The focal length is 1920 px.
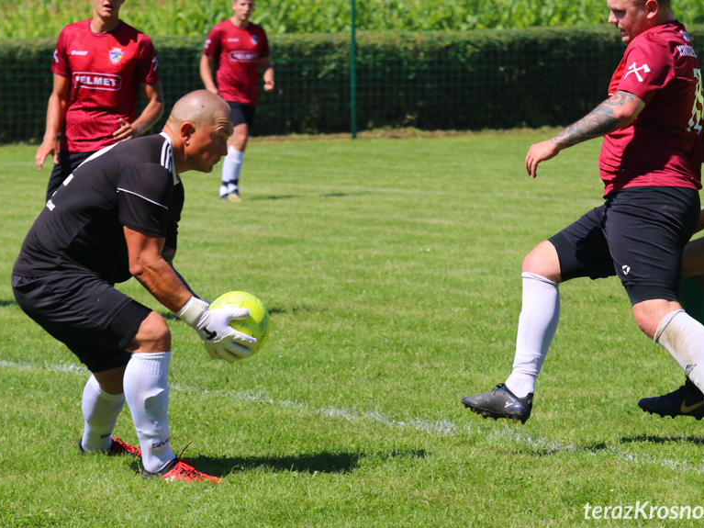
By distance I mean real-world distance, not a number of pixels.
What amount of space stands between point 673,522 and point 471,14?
50.1 m

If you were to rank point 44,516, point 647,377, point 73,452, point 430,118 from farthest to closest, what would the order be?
point 430,118 → point 647,377 → point 73,452 → point 44,516

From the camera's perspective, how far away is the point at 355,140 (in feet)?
155

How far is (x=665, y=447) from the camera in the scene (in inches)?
363

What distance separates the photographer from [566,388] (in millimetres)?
11179

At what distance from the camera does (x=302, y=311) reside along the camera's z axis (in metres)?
15.1

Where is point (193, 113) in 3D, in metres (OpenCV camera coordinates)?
(-0.68, -0.65, 8.25)

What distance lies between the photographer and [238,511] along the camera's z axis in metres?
7.71

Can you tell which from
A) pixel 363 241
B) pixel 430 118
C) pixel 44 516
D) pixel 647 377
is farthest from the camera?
pixel 430 118

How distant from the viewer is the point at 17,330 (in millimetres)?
14072

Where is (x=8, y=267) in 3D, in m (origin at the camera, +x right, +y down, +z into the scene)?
(-3.35, 0.04, 18.68)

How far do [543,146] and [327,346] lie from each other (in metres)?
4.82

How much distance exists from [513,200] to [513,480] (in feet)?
60.3

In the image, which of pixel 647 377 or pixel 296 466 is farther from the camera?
pixel 647 377

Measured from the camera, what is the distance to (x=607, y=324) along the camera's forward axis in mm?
14152

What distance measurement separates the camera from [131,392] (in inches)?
319

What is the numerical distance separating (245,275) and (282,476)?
30.4 ft

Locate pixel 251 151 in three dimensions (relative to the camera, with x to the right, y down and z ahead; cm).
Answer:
(-222, -251, 4258)

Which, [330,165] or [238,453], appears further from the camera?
[330,165]

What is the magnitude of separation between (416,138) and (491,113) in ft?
11.0

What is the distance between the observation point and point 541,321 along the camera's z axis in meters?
9.11

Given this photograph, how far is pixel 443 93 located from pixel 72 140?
1402 inches
